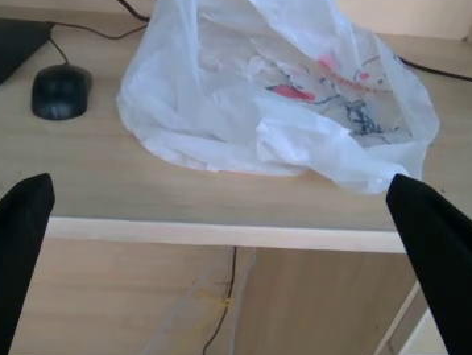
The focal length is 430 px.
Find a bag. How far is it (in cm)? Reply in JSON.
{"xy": [278, 78], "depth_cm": 49.3}
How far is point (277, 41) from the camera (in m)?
0.510
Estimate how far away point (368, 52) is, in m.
0.467
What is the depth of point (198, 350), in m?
1.130
